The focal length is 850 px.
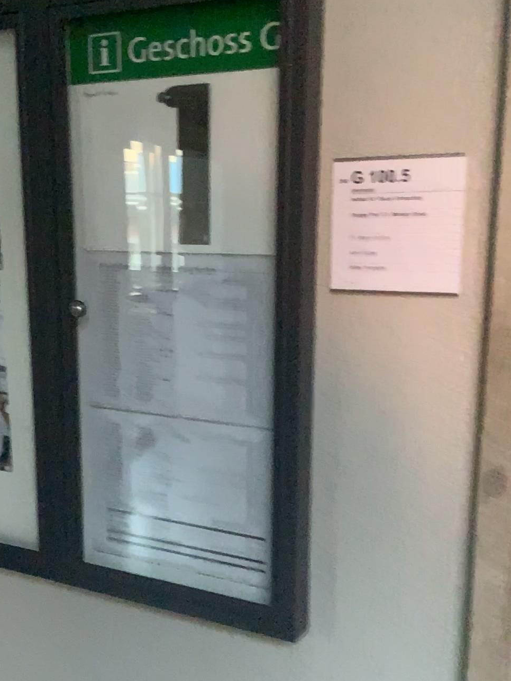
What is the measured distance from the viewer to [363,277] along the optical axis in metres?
1.38

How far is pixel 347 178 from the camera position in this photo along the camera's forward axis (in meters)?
1.37

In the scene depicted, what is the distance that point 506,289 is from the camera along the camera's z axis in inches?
49.3

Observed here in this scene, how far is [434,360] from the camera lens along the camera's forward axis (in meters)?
1.35

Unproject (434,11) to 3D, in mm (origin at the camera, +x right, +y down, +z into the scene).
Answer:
(266, -488, 1285)

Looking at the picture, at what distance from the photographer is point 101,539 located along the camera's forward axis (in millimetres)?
1683

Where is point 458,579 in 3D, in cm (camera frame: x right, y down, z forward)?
(33, 39, 137)

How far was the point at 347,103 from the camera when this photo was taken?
136cm

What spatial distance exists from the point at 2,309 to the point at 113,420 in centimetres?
35

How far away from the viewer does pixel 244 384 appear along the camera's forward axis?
4.94 feet

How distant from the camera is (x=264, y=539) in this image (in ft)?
4.99

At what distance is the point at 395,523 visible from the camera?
1417 mm

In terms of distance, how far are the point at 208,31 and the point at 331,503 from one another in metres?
0.83

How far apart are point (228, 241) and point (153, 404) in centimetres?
35

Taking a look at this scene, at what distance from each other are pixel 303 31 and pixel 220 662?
3.76 ft

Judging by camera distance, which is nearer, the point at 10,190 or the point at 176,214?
the point at 176,214

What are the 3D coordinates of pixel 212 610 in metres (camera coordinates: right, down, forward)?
(-0.08, 0.50, 1.54)

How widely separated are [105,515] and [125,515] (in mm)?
45

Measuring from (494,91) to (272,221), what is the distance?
40 centimetres
